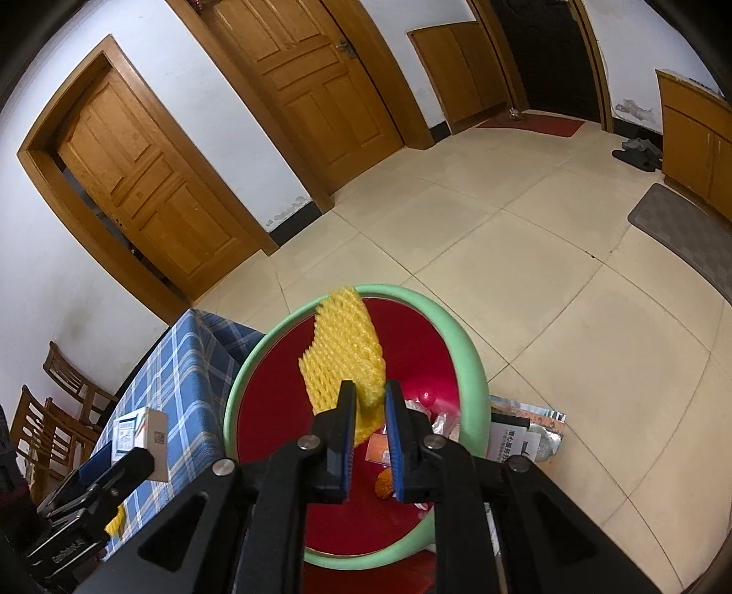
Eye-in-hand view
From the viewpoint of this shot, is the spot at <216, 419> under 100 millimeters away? nope
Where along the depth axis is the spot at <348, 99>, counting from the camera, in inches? About 61 inches from the camera.
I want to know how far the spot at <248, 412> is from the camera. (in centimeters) Approximately 27 centimeters.
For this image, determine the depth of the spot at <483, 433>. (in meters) About 0.13 meters.
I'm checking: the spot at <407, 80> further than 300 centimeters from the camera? nope
